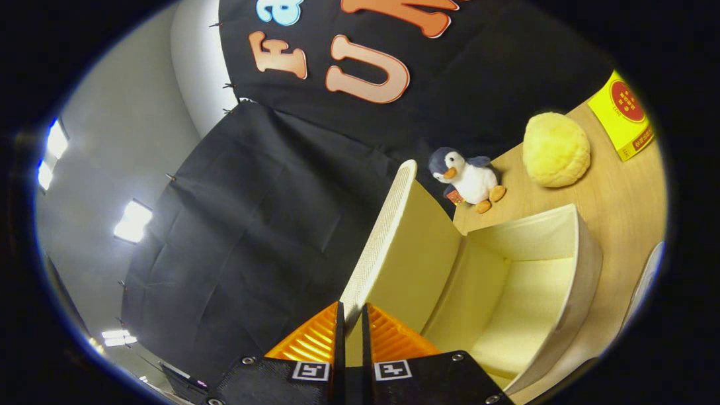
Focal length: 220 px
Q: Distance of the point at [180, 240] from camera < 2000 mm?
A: yes
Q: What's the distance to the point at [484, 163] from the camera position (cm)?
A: 49.9 cm
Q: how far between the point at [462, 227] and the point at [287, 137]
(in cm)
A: 99.5 cm
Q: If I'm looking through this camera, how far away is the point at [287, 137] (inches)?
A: 43.2 in
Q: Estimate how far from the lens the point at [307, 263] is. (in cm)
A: 90.3 cm
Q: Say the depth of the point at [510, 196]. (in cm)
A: 48.8 cm
